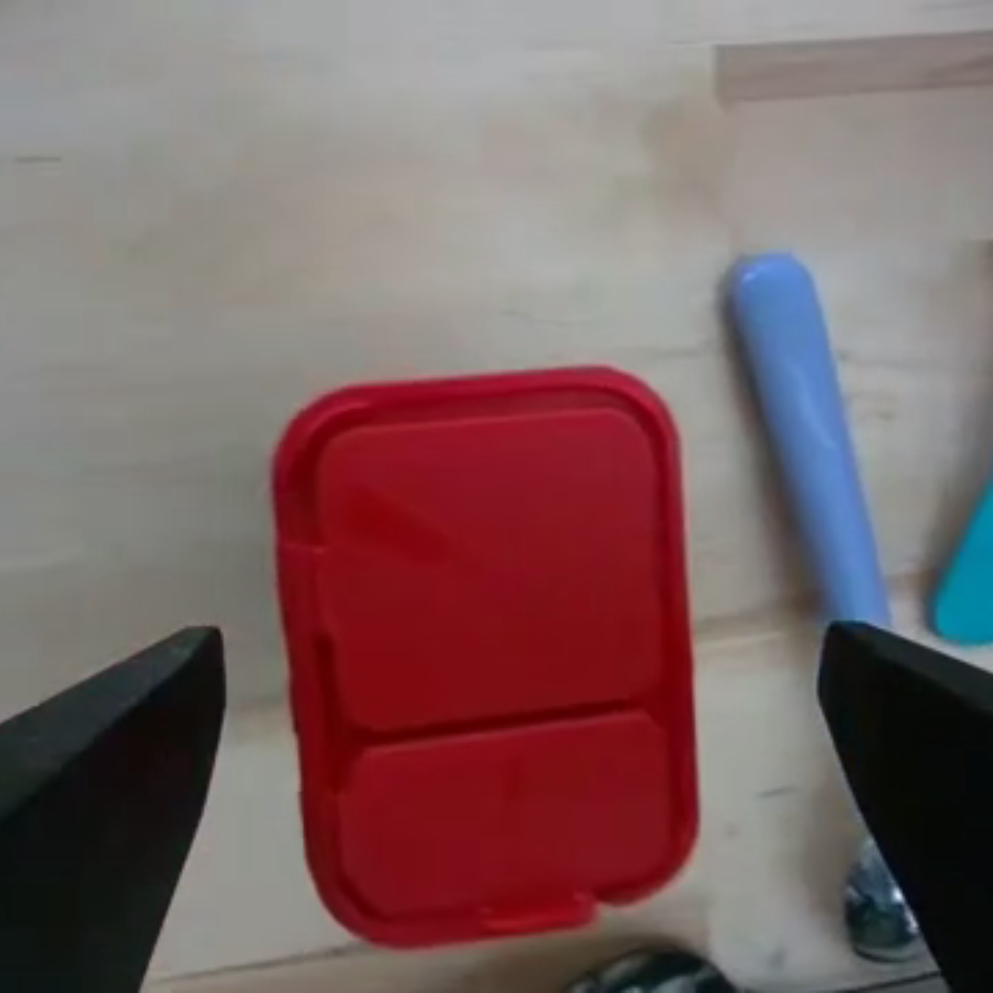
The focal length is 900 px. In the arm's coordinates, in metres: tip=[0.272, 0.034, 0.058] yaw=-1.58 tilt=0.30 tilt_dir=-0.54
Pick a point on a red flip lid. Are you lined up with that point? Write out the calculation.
Red flip lid: at (486, 649)
Where the gripper would land: (526, 661)
Error right in the picture ≈ -0.006 m
Error up in the picture ≈ 0.003 m
Picture right, in the arm's axes = (cos(yaw), sin(yaw)) = (cos(-1.58), sin(-1.58)) = (-0.009, -1.000)
Picture up, in the arm's axes = (-sin(yaw), cos(yaw)) = (1.000, -0.009)
Move = error right * picture right + error up * picture up = -0.006 * (-0.009, -1.000) + 0.003 * (1.000, -0.009) = (0.003, 0.006) m
Target = tip + move = (0.272, 0.034) + (0.003, 0.006) = (0.275, 0.040) m
Distance to move = sqrt(0.003^2 + 0.006^2) = 0.007 m
Lined up (within 0.02 m)? 0.007 < 0.02, so yes
